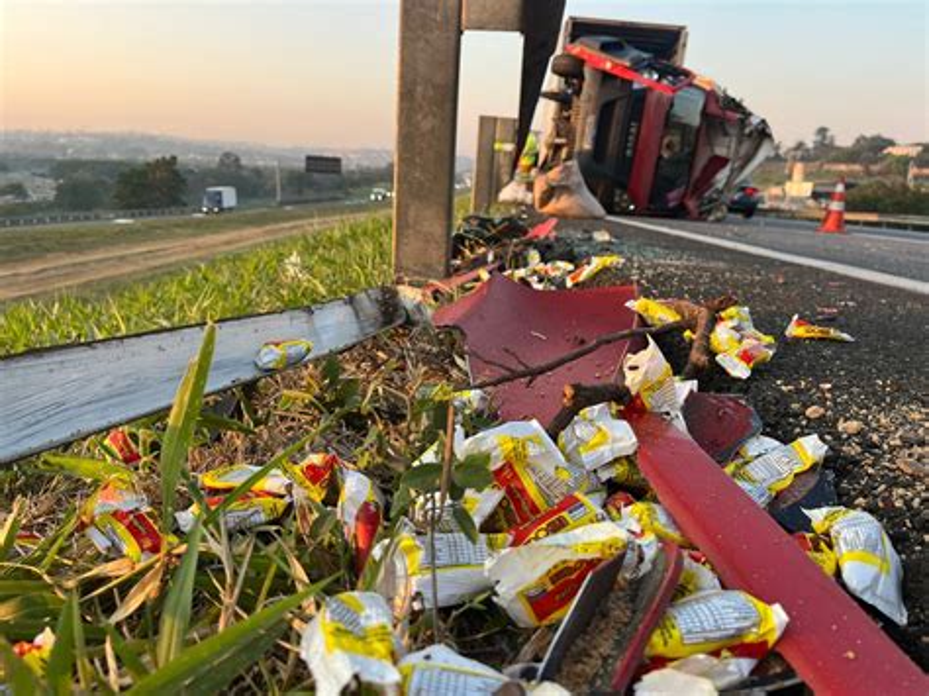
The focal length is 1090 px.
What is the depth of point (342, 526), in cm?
91.7
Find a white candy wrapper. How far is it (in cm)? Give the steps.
Location: (526, 469)
Edges: (475, 436), (585, 491)
Apparent span = √((585 − 475)² + (491 − 436)²) = 123 px
Physical span ≈ 11.0 cm
Depth = focal length × physical span ÷ apparent span = 1090 × 11.0 ÷ 123 = 97.5 cm
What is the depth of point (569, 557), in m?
0.826
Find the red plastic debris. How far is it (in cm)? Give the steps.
Location: (539, 340)
Edges: (436, 324), (639, 342)
Apparent span = √((639 − 436)² + (342 − 324)²) = 204 px
Physical span ≈ 26.5 cm
Depth = focal length × physical span ÷ apparent span = 1090 × 26.5 ÷ 204 = 141.6 cm
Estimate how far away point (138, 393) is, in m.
1.088
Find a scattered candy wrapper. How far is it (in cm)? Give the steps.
Location: (551, 571)
Edges: (498, 602), (622, 530)
Apparent span = √((622 − 498)² + (602 − 530)²) = 143 px
Physical span ≈ 10.8 cm
Depth = focal length × physical span ÷ apparent span = 1090 × 10.8 ÷ 143 = 82.3 cm
